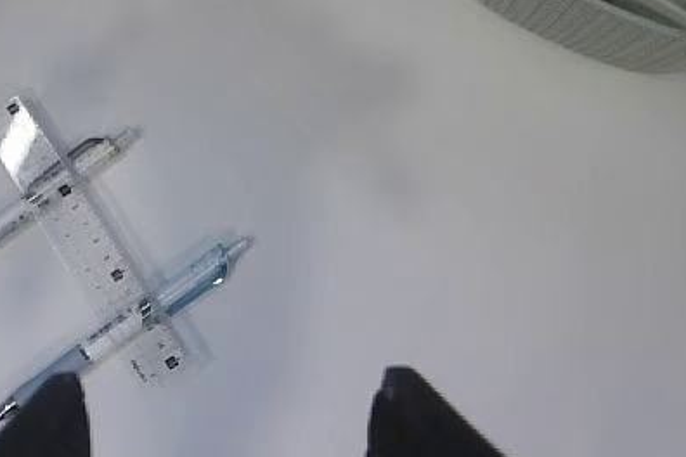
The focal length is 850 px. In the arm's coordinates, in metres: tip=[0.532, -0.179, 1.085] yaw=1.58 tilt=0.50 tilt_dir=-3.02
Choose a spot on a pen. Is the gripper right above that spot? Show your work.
Pen: pixel (213, 267)
Going straight down, the gripper lands at: (247, 307)
Gap right in the picture ≈ -0.016 m
Gap up in the picture ≈ 0.020 m
Picture right, in the arm's axes = (cos(yaw), sin(yaw)) = (cos(1.58), sin(1.58)) = (-0.009, 1.000)
Picture up, in the arm's axes = (-sin(yaw), cos(yaw)) = (-1.000, -0.009)
Move = gap right · picture right + gap up · picture up = -0.016 · (-0.009, 1.000) + 0.020 · (-1.000, -0.009) = (-0.020, -0.016) m
Target = tip + move = (0.532, -0.179) + (-0.020, -0.016) = (0.512, -0.195) m
Distance to move = √((-0.020)² + (-0.016)²) = 0.026 m
Lined up (within 0.02 m)? 0.026 ≥ 0.02, so no
